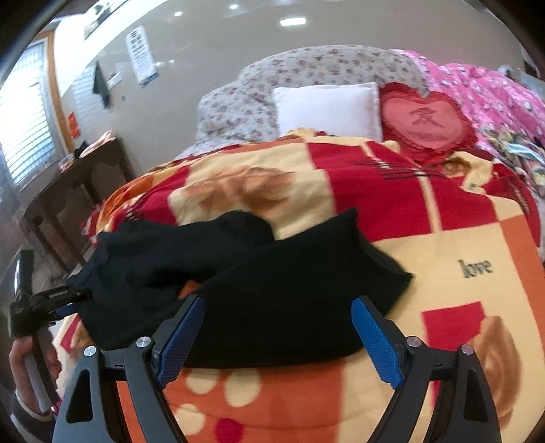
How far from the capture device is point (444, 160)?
0.485 metres

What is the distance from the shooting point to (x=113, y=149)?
1185 millimetres

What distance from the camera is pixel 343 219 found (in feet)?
0.656

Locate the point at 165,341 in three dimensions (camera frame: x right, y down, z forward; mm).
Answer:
(-43, 40, 69)

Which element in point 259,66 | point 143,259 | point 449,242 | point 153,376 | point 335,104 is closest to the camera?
point 153,376

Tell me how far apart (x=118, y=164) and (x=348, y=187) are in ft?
6.002

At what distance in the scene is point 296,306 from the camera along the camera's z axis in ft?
0.515

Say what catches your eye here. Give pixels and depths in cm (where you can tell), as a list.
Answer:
- heart cushion [426,119]: 50.7 cm
- patterned blanket [460,245]
- white pillow [327,109]: 60.7 cm
- black pants [259,290]: 15.6 cm

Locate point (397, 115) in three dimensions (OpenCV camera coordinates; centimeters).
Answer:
(45.5, -46.6, 57.5)

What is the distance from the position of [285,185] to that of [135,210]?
12.06 inches

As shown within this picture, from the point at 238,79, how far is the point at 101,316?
1011 mm

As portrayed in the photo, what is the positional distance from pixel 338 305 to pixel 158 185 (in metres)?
0.408

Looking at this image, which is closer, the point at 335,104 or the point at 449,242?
the point at 449,242

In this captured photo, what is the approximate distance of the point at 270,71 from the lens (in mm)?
675

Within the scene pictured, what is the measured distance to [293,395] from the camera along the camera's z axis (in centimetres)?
13.8

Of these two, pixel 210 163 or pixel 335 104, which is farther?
pixel 335 104

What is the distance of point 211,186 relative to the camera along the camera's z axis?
30.0cm

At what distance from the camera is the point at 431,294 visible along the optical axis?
172 millimetres
